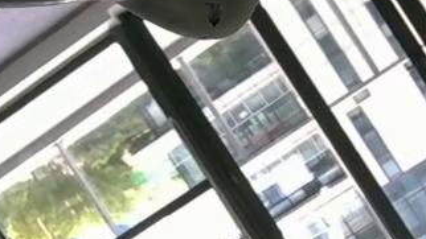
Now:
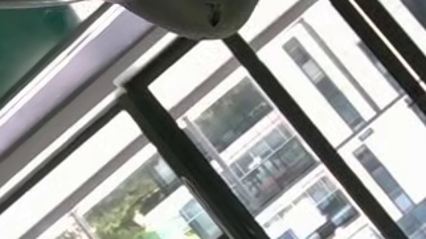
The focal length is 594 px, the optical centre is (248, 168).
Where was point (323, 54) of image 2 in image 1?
[328, 9]
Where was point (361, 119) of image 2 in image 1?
[359, 80]
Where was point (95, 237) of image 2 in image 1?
[80, 171]
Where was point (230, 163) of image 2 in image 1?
[223, 111]
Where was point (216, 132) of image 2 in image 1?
[211, 78]
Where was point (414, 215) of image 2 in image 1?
[400, 183]
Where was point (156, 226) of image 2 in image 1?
[144, 167]
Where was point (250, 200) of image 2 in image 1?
[239, 150]
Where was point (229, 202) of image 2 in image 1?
[217, 151]
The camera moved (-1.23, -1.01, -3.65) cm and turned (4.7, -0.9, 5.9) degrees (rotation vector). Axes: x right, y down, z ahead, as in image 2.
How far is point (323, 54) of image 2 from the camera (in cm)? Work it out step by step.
In image 1: (328, 9)
Lens distortion: small
Corrected for the turn = (328, 9) rotated by (-4.7, 0.9, -5.9) degrees = (322, 52)
Shift in y = 52 − 54 = -2 px, too small to triangulate
Depth by eye ≈ 305.9 cm
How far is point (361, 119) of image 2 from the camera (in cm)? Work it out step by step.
In image 1: (359, 80)
Lens distortion: small
Corrected for the turn = (359, 80) rotated by (-4.7, 0.9, -5.9) degrees = (360, 118)
Shift in x = 360 − 361 = -1 px, too small to triangulate
Depth by eye ≈ 304.1 cm
